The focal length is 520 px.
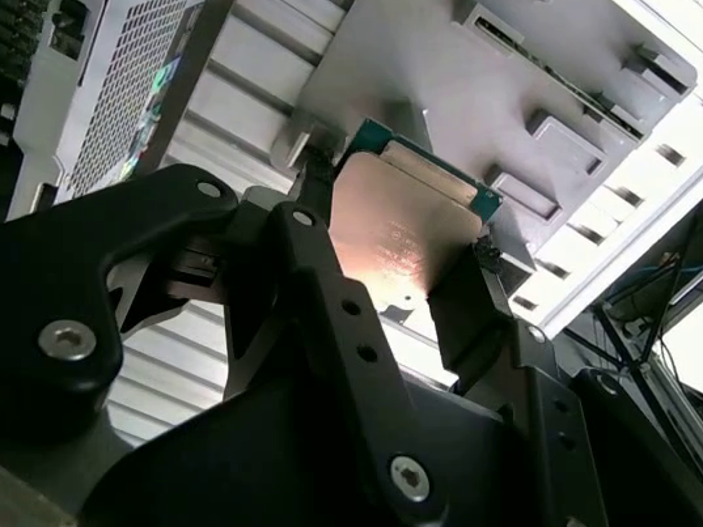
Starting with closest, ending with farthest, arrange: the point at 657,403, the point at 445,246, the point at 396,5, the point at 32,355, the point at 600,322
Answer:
the point at 32,355, the point at 445,246, the point at 396,5, the point at 657,403, the point at 600,322

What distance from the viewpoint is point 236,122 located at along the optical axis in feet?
1.204

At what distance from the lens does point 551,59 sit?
331mm

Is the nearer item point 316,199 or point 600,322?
point 316,199

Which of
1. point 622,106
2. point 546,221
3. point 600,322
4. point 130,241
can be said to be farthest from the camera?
point 600,322

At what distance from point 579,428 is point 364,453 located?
0.046 m

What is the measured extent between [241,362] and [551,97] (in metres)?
0.318

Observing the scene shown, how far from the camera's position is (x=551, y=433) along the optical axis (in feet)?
0.274

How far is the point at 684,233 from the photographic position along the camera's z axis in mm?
1349

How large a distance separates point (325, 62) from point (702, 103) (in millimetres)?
260

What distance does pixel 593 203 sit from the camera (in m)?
0.395

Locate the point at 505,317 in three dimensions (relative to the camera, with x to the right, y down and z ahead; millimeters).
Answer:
(37, 13, 125)

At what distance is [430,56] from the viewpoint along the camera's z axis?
33.3 cm

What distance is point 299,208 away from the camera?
113mm

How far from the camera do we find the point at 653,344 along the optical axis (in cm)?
115.4

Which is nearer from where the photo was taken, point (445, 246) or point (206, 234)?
point (206, 234)

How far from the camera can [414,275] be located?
15.2 cm

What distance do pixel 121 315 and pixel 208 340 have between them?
1.325 ft

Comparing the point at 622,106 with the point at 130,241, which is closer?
the point at 130,241

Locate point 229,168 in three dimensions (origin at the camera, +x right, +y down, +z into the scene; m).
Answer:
(-0.091, -0.071, 0.387)

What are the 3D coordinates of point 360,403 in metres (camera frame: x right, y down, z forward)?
(0.001, 0.018, 0.068)

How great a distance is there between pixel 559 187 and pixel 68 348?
37.3 centimetres

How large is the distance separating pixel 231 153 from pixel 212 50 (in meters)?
0.076
